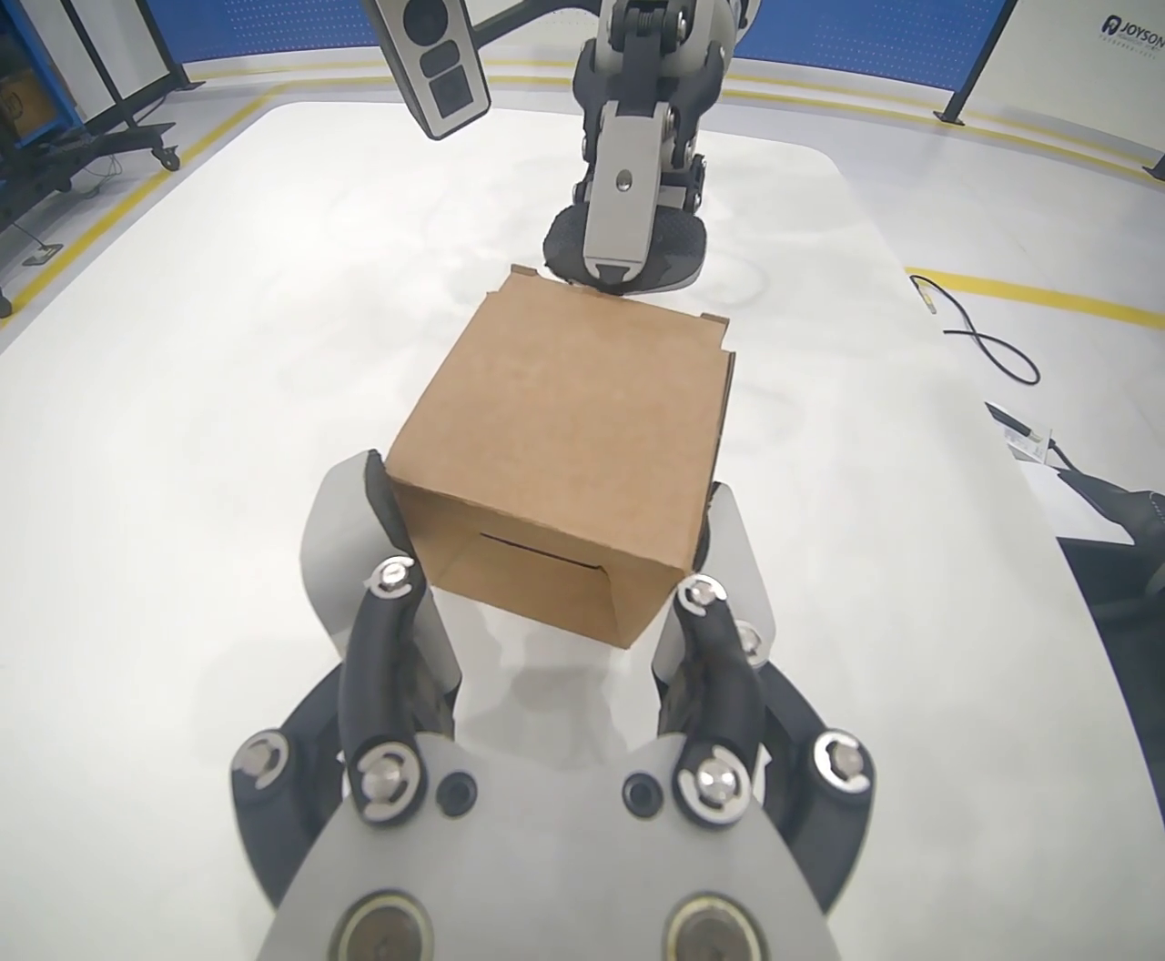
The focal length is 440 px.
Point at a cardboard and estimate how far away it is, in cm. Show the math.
Location: (552, 465)
Opposite edges: (410, 416), (708, 492)
Apparent size = √((708 - 410)² + (492 - 416)²) = 308 px
Physical size ≈ 8.0 cm
Distance from the camera = focal length · physical size / apparent size = 440 · 8.0 / 308 = 11.4 cm
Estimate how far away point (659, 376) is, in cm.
12.8
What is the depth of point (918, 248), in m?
1.418
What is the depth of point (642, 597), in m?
0.114
